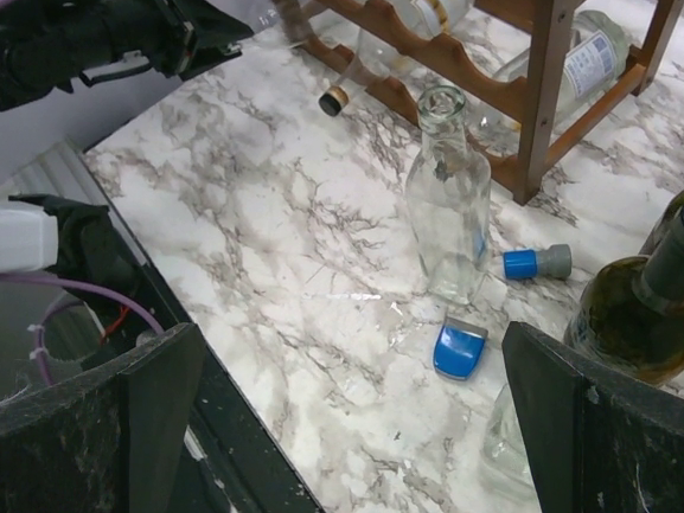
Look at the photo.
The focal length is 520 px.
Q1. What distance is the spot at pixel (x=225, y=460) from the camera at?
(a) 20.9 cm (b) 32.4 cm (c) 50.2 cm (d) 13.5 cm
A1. c

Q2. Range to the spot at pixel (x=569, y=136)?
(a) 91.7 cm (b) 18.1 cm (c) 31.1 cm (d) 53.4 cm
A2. d

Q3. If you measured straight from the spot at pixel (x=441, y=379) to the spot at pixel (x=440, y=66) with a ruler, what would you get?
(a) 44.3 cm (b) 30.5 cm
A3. b

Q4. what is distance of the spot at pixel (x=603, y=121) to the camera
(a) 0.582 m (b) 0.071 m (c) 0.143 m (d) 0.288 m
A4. a

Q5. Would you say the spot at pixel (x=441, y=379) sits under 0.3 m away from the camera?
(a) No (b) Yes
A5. a

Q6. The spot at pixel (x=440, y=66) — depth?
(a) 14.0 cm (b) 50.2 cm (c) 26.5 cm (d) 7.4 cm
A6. b

